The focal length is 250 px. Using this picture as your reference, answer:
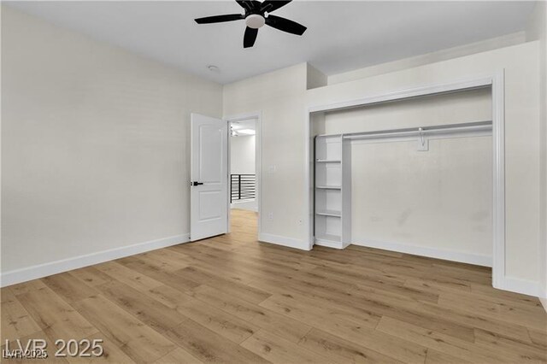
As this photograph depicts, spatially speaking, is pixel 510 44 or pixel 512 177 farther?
pixel 510 44

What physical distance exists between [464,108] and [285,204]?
2776 mm

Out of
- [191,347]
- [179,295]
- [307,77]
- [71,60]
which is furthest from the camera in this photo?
[307,77]

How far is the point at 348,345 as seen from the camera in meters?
1.70

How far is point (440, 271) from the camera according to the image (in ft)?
9.95

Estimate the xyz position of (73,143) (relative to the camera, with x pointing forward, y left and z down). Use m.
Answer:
(3.11, 2.44, -0.46)

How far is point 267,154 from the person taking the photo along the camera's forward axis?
174 inches

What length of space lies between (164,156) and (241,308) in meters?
2.84

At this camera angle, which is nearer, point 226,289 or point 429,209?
point 226,289

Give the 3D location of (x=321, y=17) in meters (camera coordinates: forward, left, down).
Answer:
(2.87, -0.54, -1.85)

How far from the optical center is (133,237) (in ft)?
12.1

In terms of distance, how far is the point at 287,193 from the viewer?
4180 mm

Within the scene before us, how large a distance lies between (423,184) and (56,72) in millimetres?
4881

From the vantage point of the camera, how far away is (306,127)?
13.0 ft

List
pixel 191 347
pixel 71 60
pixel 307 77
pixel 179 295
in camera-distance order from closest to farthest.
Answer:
pixel 191 347 < pixel 179 295 < pixel 71 60 < pixel 307 77

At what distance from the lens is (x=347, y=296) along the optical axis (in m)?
2.41

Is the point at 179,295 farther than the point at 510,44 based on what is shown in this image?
No

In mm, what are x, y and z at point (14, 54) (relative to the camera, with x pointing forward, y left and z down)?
(2688, 2737, -1348)

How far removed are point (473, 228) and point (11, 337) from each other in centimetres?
465

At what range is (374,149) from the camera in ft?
13.1

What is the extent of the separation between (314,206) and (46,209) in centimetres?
348

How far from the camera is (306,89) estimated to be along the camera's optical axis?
13.0 feet

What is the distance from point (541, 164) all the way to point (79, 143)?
4.96 metres
